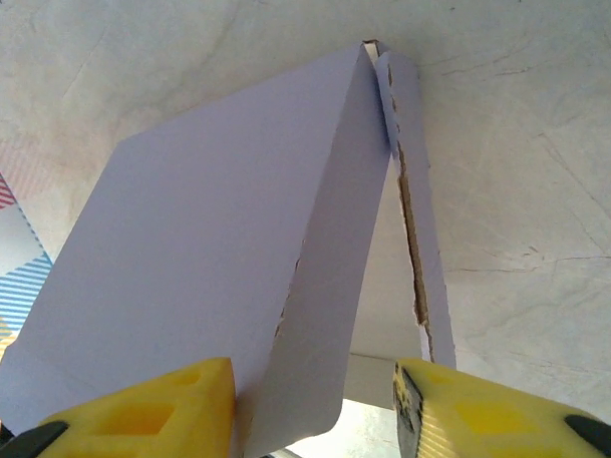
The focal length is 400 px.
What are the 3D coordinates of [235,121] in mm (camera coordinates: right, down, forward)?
(-33, -50, 183)

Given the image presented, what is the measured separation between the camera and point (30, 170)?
437mm

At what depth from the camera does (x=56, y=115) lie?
33.9cm

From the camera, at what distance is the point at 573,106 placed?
131 millimetres

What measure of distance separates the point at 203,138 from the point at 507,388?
0.168m

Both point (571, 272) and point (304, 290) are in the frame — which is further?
point (571, 272)

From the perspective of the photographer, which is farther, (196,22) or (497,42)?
(196,22)

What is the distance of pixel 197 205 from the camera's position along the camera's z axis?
169 millimetres

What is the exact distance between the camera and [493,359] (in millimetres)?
201

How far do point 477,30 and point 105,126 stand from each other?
272 millimetres

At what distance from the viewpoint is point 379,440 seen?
29.9 centimetres

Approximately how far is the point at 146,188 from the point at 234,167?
0.071 metres

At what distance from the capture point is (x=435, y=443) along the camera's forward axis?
64 millimetres

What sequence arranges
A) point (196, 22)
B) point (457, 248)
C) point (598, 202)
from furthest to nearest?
point (196, 22) > point (457, 248) > point (598, 202)

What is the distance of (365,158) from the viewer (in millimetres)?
146

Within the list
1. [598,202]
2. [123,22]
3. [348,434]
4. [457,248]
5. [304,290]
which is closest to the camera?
[304,290]

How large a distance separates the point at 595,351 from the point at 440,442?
15.0 cm

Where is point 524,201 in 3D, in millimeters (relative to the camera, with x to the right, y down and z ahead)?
(87, -11, 155)

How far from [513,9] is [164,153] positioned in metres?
0.174

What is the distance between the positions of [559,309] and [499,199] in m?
0.056

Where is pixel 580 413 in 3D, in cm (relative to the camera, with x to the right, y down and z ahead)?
(4.6, 3.1, 6.5)

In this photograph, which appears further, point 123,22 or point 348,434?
point 348,434

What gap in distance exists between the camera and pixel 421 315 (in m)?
0.154
